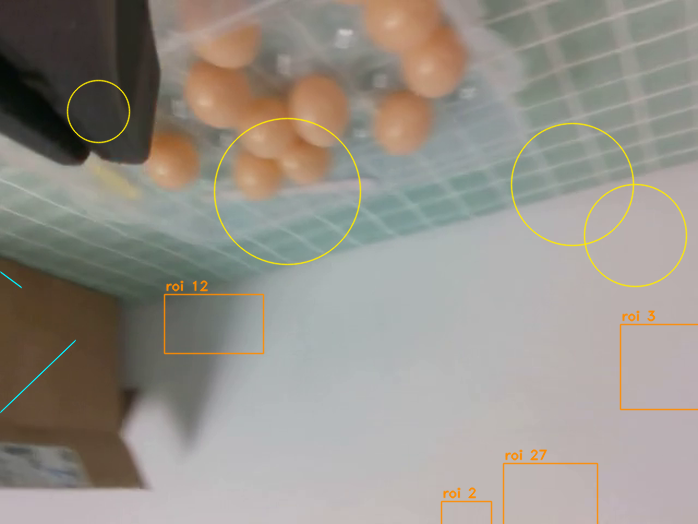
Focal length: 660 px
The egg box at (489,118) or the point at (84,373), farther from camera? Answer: The point at (84,373)
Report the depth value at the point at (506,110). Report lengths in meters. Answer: Roughly 0.481m
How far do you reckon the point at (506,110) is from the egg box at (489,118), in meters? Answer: Roughly 0.018m
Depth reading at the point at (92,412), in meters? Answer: Roughly 0.754m
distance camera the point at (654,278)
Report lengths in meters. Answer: Roughly 0.617m
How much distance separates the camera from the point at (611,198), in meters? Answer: Roughly 0.661m
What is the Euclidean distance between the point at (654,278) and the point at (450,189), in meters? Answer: Roughly 0.205m
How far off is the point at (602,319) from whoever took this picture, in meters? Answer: Roughly 0.624m
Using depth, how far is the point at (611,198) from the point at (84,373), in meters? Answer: Roughly 0.603m
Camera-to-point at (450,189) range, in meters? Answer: Roughly 0.660m
